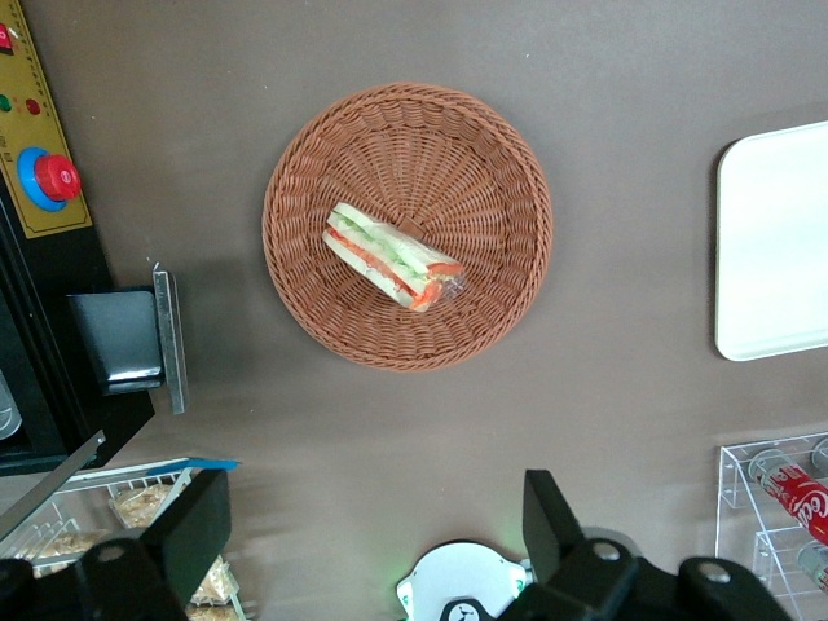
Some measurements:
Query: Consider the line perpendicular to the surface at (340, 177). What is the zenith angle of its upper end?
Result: 3 degrees
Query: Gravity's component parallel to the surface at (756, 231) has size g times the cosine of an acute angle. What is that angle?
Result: 89 degrees
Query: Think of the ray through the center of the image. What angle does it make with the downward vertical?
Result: 19 degrees
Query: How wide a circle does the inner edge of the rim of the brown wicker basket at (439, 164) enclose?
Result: 27 centimetres
